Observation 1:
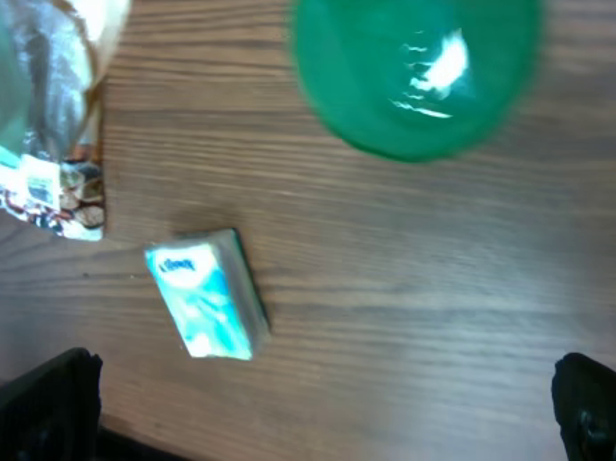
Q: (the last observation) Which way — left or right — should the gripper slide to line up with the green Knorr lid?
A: right
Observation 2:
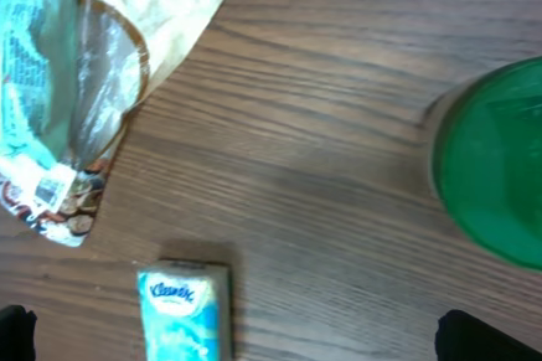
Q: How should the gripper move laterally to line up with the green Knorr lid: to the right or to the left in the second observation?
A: right
